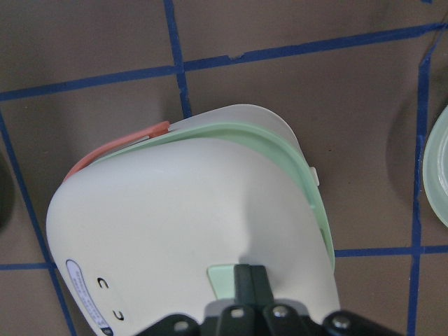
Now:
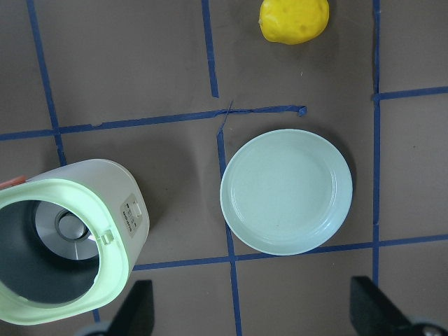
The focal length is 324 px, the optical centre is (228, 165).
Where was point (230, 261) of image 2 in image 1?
[413, 254]
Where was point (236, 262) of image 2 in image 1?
[422, 255]
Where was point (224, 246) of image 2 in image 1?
[407, 233]
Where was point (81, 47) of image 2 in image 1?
out of view
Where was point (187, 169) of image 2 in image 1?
[365, 120]
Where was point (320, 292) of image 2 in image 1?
out of view
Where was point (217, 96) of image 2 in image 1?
[429, 0]
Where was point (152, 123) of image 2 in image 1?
[319, 50]
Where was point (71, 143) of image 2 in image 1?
[199, 85]
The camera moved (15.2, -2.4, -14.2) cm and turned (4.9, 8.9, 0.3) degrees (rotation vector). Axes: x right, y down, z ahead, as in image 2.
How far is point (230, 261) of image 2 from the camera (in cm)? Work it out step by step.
In image 1: (413, 254)
Lens distortion: small
Corrected for the turn = (413, 254) rotated by (-4.9, -8.9, -0.3) degrees = (356, 276)
Disparity in x = 356 - 230 = 126 px
Pixels from centre = 356 - 228 = 128 px
Depth = (focal length · move right - pixels from centre · move ahead) / disparity = (324 · 15.2 - 128 · (-14.2)) / 126 = (4924.8 - (-1817.6)) / 126 = 6742.4 / 126 = 53.5 cm
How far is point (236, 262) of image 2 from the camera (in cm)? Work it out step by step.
In image 1: (422, 255)
Lens distortion: small
Corrected for the turn = (422, 255) rotated by (-4.9, -8.9, -0.3) degrees = (363, 277)
Disparity in x = 363 - 236 = 127 px
Pixels from centre = 363 - 228 = 135 px
Depth = (focal length · move right - pixels from centre · move ahead) / disparity = (324 · 15.2 - 135 · (-14.2)) / 127 = (4924.8 - (-1917)) / 127 = 6841.8 / 127 = 53.9 cm
